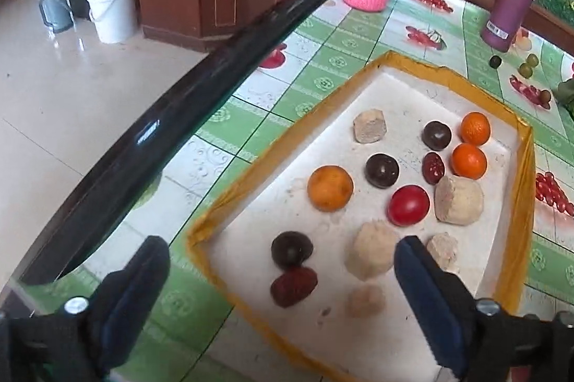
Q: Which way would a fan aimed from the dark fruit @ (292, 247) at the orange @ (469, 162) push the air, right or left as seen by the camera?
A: Right
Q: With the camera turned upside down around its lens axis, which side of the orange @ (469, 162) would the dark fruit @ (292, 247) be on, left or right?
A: Right
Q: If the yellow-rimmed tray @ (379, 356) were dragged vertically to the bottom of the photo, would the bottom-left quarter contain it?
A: No
